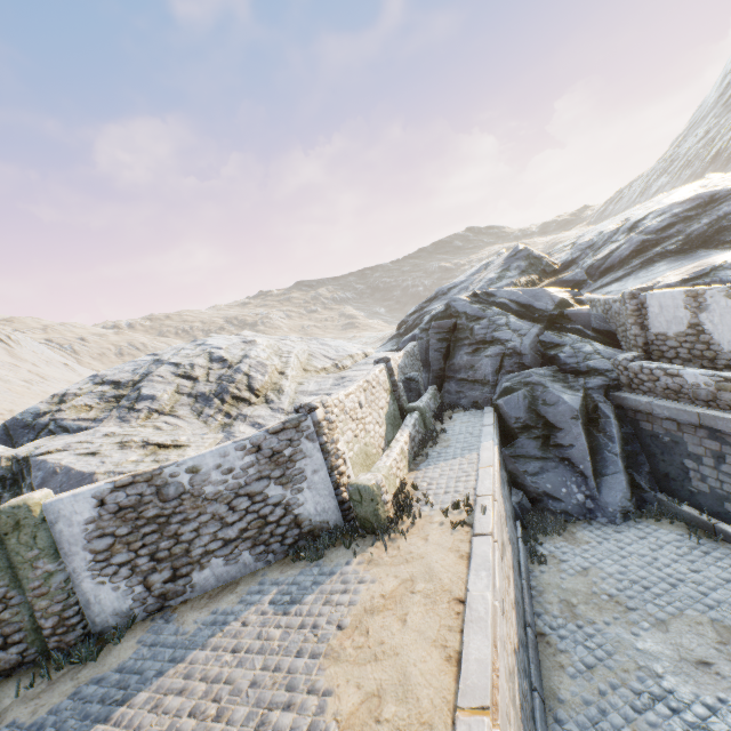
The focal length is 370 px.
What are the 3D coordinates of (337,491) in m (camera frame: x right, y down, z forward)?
(-0.66, 2.98, 8.62)

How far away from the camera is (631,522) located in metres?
10.9

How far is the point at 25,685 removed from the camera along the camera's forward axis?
6.77 m

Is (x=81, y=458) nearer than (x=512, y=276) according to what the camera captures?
Yes

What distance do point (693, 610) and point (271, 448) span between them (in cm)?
982

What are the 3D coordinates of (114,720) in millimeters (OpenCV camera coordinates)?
(-3749, 5303, 5465)

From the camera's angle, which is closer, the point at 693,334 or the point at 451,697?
the point at 451,697

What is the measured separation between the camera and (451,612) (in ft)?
18.3

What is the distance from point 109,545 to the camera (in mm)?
7508

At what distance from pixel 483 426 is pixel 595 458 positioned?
3.63 meters

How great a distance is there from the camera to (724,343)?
959 centimetres

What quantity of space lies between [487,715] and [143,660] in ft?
19.8

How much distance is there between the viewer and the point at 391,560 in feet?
23.7

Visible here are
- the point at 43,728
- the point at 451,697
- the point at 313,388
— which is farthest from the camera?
the point at 313,388

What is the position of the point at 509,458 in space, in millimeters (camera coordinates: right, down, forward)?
(5083, 3275, 12859)

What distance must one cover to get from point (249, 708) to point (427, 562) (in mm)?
3462

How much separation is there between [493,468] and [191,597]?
25.4ft

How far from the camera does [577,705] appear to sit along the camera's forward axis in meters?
6.80

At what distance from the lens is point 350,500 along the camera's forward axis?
8.45 m

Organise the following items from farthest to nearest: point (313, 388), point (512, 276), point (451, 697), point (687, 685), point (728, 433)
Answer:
point (512, 276) > point (313, 388) > point (728, 433) > point (687, 685) > point (451, 697)

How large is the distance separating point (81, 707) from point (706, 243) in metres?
26.9

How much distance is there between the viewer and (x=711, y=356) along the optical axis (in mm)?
10055

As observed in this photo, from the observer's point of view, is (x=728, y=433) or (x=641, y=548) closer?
(x=728, y=433)
